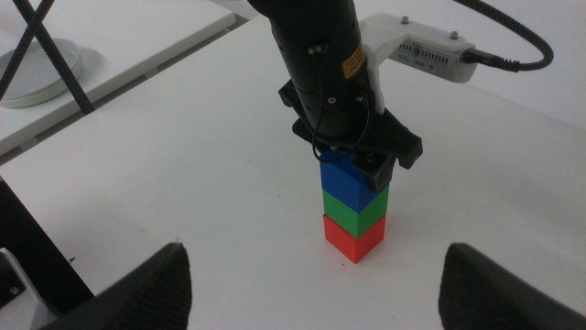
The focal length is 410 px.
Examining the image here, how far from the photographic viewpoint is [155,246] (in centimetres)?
52.4

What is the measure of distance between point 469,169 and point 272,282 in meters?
0.30

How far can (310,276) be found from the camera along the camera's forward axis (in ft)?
1.56

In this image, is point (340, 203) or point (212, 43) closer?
point (340, 203)

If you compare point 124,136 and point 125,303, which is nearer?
point 125,303

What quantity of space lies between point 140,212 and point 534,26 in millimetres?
575

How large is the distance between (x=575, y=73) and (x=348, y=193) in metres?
0.37

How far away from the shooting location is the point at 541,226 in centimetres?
49.2

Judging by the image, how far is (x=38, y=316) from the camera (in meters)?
0.42

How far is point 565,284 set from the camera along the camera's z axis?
0.44 metres

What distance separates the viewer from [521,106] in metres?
0.62

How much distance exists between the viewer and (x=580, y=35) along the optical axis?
50.5 cm

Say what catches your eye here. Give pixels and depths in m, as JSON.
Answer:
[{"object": "round pale disc", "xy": [41, 68], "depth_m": 0.784}, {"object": "black stand leg", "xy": [59, 60], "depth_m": 0.651}]

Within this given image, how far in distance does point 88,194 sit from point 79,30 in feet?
1.58

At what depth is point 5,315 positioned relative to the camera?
0.47m

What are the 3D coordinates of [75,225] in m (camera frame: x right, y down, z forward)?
(-0.291, 0.082, 0.557)

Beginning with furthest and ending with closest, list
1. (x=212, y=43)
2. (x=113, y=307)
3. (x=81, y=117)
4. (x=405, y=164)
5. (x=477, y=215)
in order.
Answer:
(x=212, y=43) > (x=81, y=117) > (x=477, y=215) > (x=405, y=164) > (x=113, y=307)

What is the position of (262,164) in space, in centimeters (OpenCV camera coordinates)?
(-4.5, 0.0, 59.5)
